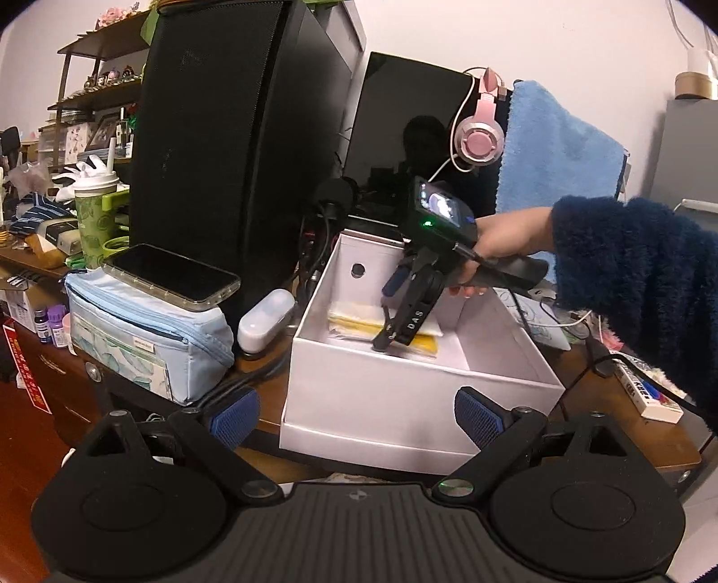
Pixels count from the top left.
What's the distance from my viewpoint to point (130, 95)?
roughly 52.9 centimetres
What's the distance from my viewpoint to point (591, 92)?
roughly 55.2 centimetres
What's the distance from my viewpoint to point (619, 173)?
roughly 53.1 centimetres
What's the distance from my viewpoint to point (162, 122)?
roughly 29.2 centimetres
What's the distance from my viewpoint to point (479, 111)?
roughly 47.7 centimetres
